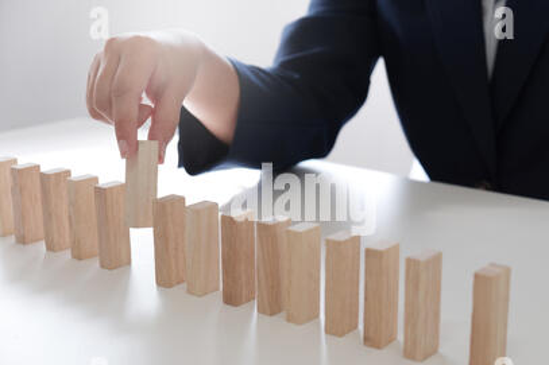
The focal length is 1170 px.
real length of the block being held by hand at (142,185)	7 centimetres
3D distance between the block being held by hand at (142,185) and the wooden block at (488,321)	31 centimetres
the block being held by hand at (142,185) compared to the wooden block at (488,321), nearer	the wooden block
